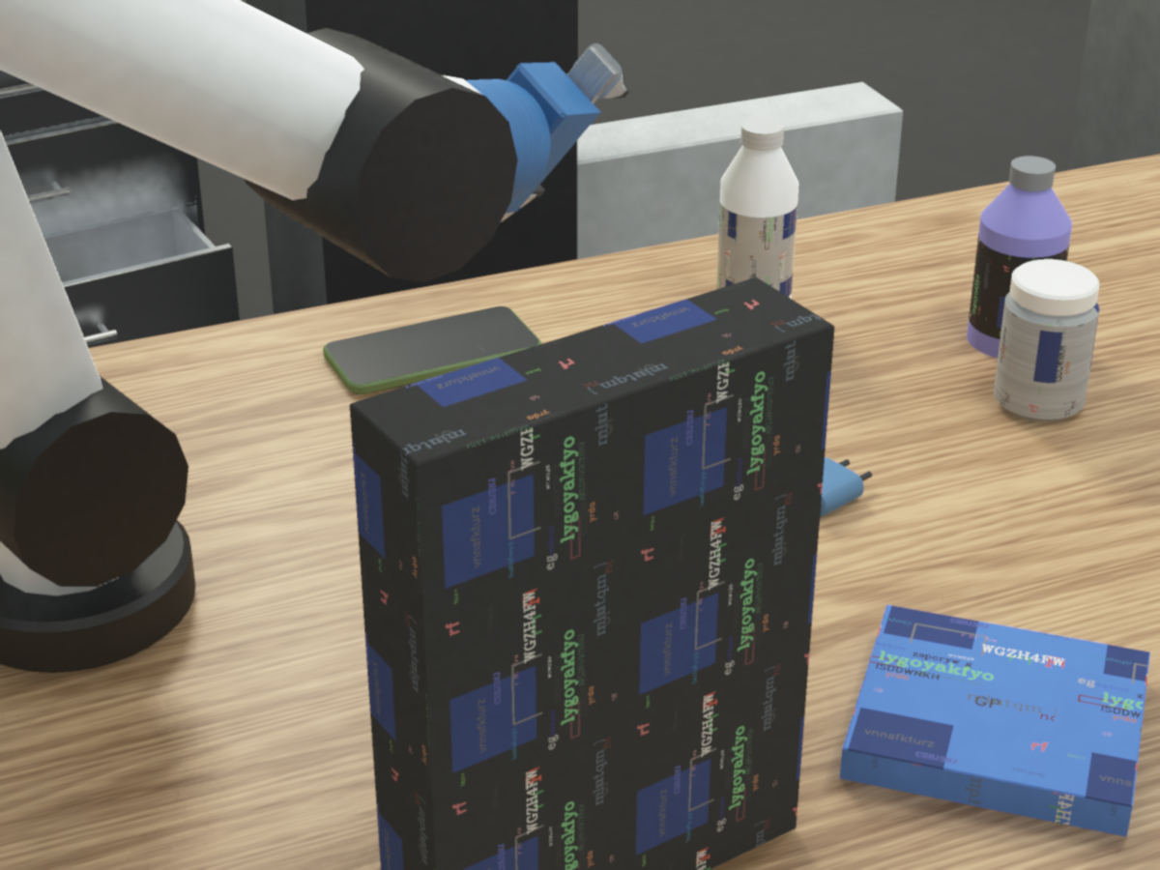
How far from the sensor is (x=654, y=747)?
917 millimetres

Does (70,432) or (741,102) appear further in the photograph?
(741,102)

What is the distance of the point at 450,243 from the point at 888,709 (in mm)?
337

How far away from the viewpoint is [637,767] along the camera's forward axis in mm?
916

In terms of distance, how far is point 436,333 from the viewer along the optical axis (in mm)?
1436

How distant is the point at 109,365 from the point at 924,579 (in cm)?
59.4

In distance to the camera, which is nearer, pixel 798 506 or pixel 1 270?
pixel 798 506

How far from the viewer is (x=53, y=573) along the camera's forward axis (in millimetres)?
1079

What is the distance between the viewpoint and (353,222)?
1.015 m

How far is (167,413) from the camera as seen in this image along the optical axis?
4.449 feet

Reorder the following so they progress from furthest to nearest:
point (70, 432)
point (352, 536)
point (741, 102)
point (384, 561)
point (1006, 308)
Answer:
1. point (741, 102)
2. point (1006, 308)
3. point (352, 536)
4. point (70, 432)
5. point (384, 561)

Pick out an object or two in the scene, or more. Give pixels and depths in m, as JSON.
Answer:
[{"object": "jar", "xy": [1047, 340], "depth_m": 1.310}]

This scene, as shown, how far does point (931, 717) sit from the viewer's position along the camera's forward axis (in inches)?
41.36

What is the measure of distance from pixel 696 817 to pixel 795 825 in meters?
0.072

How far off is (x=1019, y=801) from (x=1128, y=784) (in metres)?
0.055

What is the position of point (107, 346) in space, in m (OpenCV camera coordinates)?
(-0.338, -0.063, 1.435)

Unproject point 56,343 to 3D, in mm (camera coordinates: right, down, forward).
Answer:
(-273, -48, 1046)

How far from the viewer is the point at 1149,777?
104.2 centimetres
